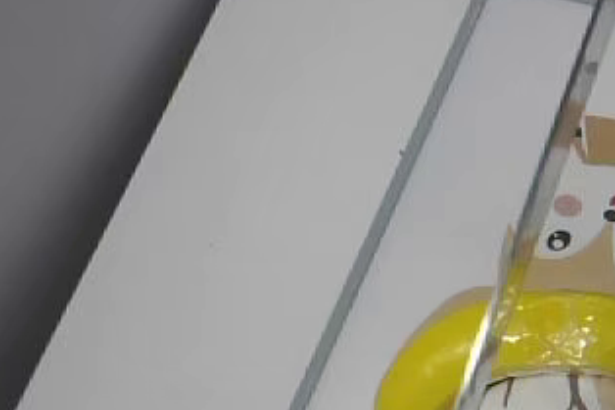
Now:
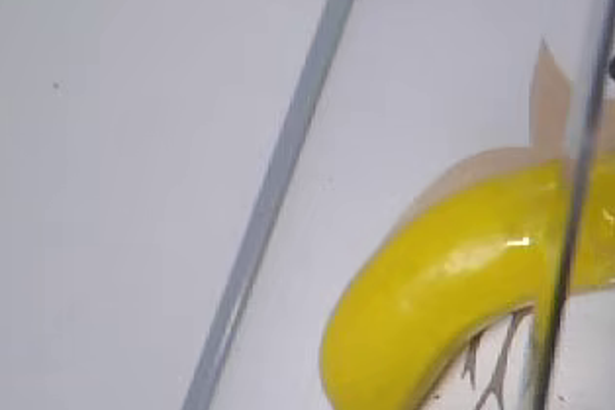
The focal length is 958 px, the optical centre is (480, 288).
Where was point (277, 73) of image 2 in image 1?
[350, 237]
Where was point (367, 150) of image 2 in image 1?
[401, 284]
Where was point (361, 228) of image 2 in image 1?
[394, 331]
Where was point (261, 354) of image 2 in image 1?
[327, 407]
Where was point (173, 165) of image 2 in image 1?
[281, 290]
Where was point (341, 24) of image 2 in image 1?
[391, 210]
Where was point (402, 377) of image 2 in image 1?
out of view
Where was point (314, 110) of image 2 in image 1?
[371, 260]
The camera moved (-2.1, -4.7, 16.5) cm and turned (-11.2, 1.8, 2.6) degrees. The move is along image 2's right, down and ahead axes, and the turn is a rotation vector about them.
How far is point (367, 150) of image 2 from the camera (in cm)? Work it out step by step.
In image 1: (401, 284)
Lens distortion: small
Corrected for the turn = (401, 284) rotated by (11.2, -1.8, -2.6) degrees = (364, 98)
Parallax in y = 98 - 150 = -52 px
Pixels from centre = 98 - 288 = -190 px
Depth = (focal length * move down - pixels from centre * move ahead) / parallax = (958 * (-4.7) - (-190) * 16.5) / (-52) = (-4502.6 - (-3135)) / (-52) = -1367.6 / (-52) = 26.3 cm
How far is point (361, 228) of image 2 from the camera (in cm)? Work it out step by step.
In image 1: (394, 331)
Lens distortion: small
Corrected for the turn = (394, 331) rotated by (11.2, -1.8, -2.6) degrees = (360, 147)
Parallax in y = 147 - 228 = -81 px
Pixels from centre = 147 - 288 = -141 px
Depth = (focal length * move down - pixels from centre * move ahead) / parallax = (958 * (-4.7) - (-141) * 16.5) / (-81) = (-4502.6 - (-2326.5)) / (-81) = -2176.1 / (-81) = 26.9 cm
